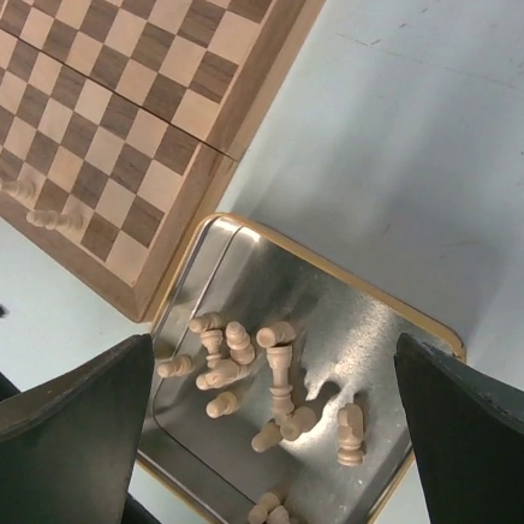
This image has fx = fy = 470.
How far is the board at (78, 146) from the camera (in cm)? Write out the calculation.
Actual size ≈ 14.1 cm
Edge pixels: (25, 232), (112, 92)
Size in pixels = √((112 − 25)² + (232 − 92)²) = 165 px
Distance = focal length × actual size / size in pixels = 470 × 14.1 / 165 = 40.2 cm
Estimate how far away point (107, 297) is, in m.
0.37
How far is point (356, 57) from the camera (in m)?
0.32
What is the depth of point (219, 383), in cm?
31.6
